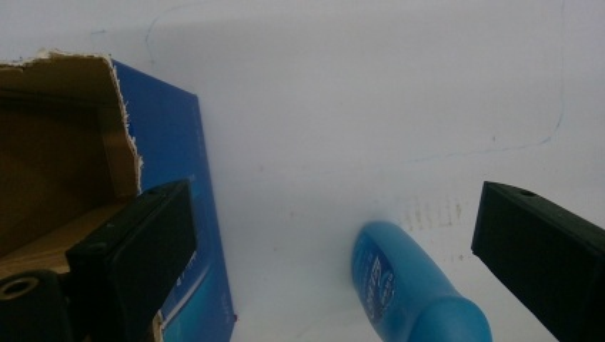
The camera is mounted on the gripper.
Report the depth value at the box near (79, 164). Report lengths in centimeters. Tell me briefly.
The distance between the lens and the box near (79, 164) is 25 centimeters.
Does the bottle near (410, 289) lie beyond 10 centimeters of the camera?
Yep
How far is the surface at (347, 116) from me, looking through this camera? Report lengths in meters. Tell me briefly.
Along the camera's viewing axis, the surface at (347, 116) is 0.33 meters out.
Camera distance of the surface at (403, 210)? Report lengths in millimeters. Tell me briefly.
The estimated depth of the surface at (403, 210) from the camera is 344 millimeters.
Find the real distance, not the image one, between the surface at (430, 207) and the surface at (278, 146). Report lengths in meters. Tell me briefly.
A string stretched from the surface at (430, 207) to the surface at (278, 146) would measure 0.18 meters.
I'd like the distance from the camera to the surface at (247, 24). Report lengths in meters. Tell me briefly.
The camera sees the surface at (247, 24) at a depth of 0.31 meters.
